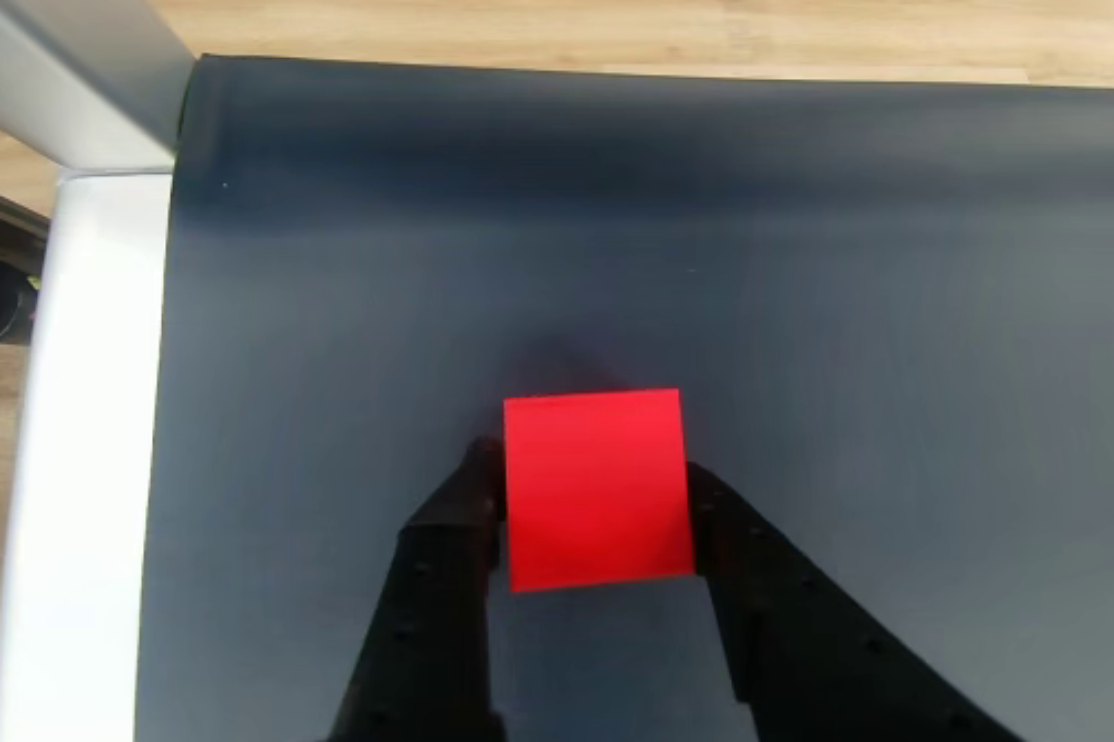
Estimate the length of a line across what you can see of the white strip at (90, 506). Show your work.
Real size ≈ 2.6 cm
Edge pixels: (11, 502), (144, 510)
Size in pixels = √((144 - 11)² + (510 - 502)²) = 133 px
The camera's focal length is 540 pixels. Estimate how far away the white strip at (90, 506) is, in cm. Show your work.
Distance from the camera = focal length · real size / size in pixels = 540 · 2.6 / 133 = 10.6 cm
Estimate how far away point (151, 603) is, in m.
0.104
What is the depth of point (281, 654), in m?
0.105
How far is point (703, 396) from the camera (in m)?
0.126
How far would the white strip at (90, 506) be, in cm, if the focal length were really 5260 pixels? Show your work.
Distance from the camera = focal length · real size / size in pixels = 5260 · 2.6 / 133 = 102.8 cm
